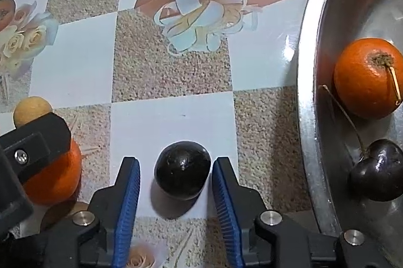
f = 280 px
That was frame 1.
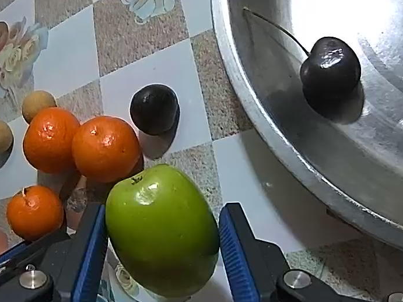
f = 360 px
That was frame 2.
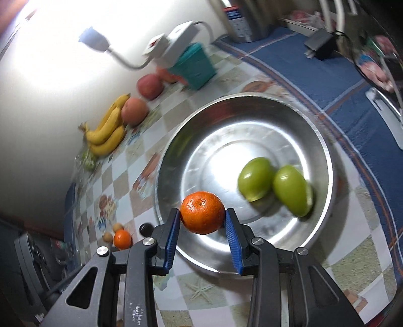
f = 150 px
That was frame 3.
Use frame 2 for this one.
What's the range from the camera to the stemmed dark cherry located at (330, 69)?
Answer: Depth: 137 mm.
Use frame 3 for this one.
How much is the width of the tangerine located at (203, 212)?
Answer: About 34 mm across.
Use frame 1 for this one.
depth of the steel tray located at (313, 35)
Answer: Somewhere near 104 mm.
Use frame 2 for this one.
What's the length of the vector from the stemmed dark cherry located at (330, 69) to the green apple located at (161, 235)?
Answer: Best guess: 96 mm.
